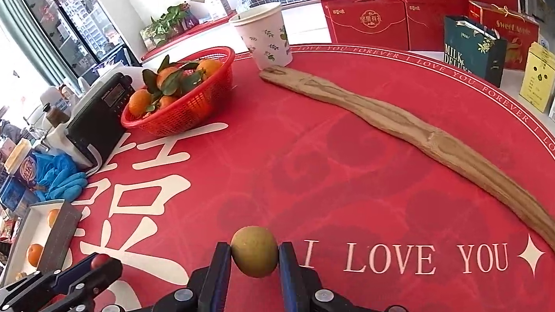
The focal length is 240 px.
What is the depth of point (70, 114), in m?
0.30
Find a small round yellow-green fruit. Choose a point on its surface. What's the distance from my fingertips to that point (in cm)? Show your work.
Where the fingertips would meet: at (256, 253), depth ≈ 12.9 cm
Small round yellow-green fruit: at (254, 251), depth ≈ 11.5 cm
Ahead = object depth - fingertip depth = 11.5 - 12.9 = -1.4 cm
Right of the fingertips ≈ -0.1 cm
Down from the fingertips ≈ -0.5 cm
Total distance = sqrt(ahead^2 + right^2 + down^2) = sqrt((-1.4)^2 + (-0.1)^2 + (-0.5)^2) = 1.5 cm
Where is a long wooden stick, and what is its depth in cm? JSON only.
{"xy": [429, 139], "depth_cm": 14.2}
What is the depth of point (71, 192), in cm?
29.9
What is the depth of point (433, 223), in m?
0.12
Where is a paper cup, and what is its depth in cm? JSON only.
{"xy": [264, 35], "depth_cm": 25.6}
